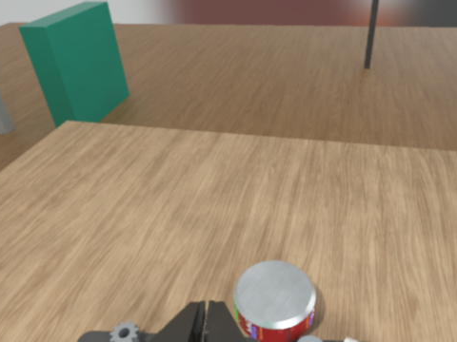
Gripper needs to face the gear. What's the shift across and up/down?
1) left: 10.2 cm, down: 14.3 cm
2) right: 10.2 cm, down: 14.3 cm
3) left: 10.2 cm, up: 14.3 cm
4) right: 10.2 cm, up: 14.3 cm
1) left: 10.2 cm, down: 14.3 cm
remaining TCP advance to the gear?
1) 12.7 cm
2) 6.5 cm
3) 25.0 cm
3) 25.0 cm
